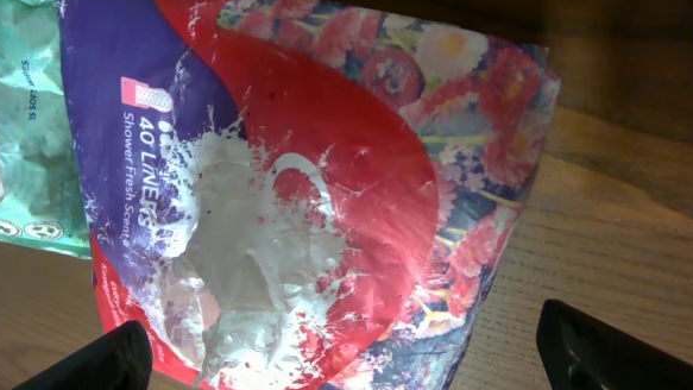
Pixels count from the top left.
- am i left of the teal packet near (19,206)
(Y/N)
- N.
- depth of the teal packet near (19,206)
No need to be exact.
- 6 in.
